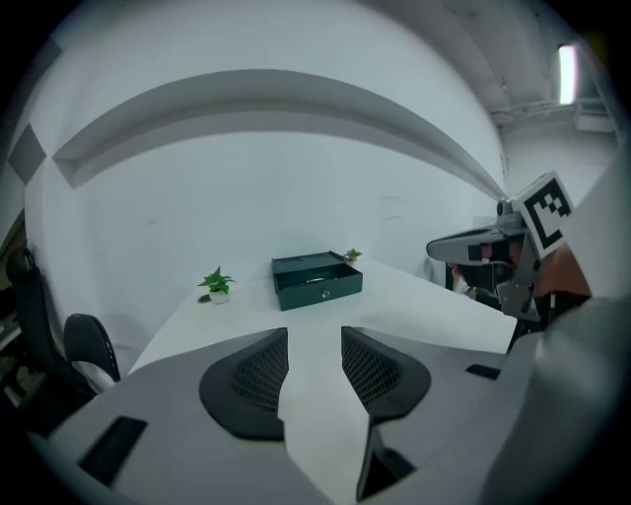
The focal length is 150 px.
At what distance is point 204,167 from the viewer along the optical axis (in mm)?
415

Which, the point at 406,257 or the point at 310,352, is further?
the point at 406,257

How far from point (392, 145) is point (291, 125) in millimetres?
541

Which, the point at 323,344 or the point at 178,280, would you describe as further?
the point at 178,280

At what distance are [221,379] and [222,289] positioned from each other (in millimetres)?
404

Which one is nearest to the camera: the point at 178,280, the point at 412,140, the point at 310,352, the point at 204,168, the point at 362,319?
the point at 310,352

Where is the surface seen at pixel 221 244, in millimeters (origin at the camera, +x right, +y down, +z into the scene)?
(-341, -37, 492)

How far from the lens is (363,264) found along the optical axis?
0.638 m

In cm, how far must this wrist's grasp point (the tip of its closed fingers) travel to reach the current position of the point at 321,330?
20.1

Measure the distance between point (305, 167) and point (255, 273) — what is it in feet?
1.506

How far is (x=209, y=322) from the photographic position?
311mm

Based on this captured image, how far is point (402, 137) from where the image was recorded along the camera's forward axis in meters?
0.648

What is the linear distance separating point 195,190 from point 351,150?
2.141 feet

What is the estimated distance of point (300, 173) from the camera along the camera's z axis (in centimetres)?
53.1

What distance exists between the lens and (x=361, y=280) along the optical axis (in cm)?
40.7

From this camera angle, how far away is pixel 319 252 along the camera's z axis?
0.621m

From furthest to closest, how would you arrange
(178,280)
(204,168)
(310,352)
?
(178,280) → (204,168) → (310,352)

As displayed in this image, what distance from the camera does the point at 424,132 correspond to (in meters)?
0.614

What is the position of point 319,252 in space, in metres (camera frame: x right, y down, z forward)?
(0.022, -0.005, 0.615)

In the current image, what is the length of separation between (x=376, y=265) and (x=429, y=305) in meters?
0.315

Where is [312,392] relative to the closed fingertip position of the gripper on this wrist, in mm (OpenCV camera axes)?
(-11, 138, 52)

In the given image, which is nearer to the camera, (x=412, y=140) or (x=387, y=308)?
(x=387, y=308)

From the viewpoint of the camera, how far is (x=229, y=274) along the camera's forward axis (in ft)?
1.708

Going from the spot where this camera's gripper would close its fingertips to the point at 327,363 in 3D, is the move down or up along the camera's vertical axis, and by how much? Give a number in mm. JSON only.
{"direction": "down", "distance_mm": 124}

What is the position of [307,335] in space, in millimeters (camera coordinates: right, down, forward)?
(-15, 162, 273)

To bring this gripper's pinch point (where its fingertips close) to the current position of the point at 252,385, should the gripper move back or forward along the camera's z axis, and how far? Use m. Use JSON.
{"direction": "back", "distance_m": 0.047}

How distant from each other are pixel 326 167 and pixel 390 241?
49.7 centimetres
